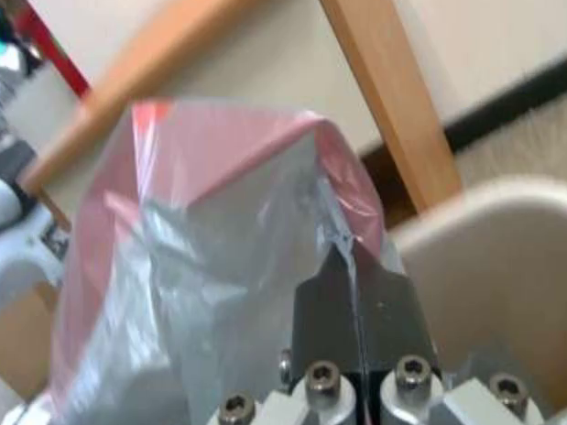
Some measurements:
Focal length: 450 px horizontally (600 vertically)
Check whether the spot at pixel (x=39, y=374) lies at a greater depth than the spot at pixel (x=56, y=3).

yes

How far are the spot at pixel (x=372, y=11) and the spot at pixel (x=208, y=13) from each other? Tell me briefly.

Around 8 in.

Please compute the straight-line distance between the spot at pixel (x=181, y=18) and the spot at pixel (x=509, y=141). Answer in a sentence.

They're about 22 in apart.

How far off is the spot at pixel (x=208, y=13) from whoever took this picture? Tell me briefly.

15 in from the camera.

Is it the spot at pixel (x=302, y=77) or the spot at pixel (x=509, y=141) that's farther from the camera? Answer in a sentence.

The spot at pixel (x=509, y=141) is the farther one.

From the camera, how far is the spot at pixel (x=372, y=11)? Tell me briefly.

Roughly 19 in.

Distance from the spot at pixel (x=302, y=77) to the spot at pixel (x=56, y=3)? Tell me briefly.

Straight line: 22 in.

